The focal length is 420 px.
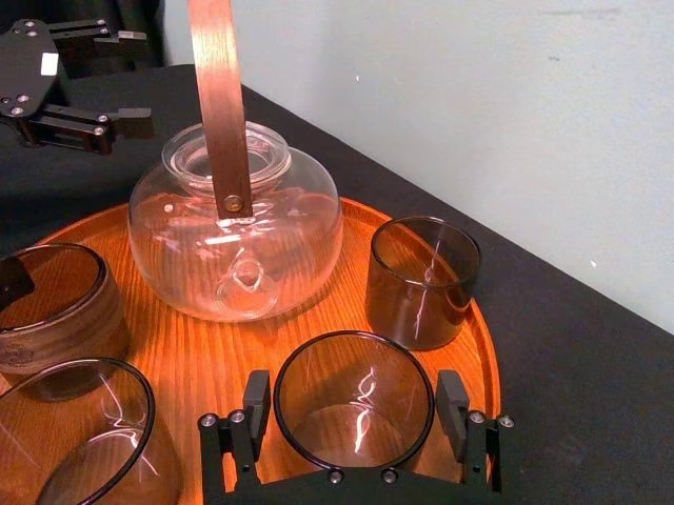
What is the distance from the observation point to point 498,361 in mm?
262

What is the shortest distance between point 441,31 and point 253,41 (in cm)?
35.1

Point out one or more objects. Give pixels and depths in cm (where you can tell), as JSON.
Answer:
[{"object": "smoky cylindrical glass", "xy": [354, 416]}, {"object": "tray", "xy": [212, 348], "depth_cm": 25.8}]

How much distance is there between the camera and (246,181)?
0.208 meters

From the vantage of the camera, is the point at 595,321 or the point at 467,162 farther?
the point at 467,162

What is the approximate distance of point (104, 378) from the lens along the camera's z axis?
7.25 inches

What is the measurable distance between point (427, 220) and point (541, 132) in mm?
132

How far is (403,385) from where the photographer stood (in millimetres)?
187

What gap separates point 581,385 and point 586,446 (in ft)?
0.133

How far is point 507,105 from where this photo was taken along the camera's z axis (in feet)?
1.088

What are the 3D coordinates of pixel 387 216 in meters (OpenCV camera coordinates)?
(0.040, -0.036, 0.352)

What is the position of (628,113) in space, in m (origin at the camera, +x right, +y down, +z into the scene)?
(0.188, -0.095, 0.267)

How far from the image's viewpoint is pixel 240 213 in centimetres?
21.8

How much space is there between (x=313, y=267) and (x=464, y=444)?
0.477ft

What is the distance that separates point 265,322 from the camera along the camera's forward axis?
0.907ft

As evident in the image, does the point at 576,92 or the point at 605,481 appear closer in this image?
the point at 605,481

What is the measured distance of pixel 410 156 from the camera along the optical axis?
439 millimetres

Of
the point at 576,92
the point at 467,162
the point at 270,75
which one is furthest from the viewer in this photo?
the point at 270,75
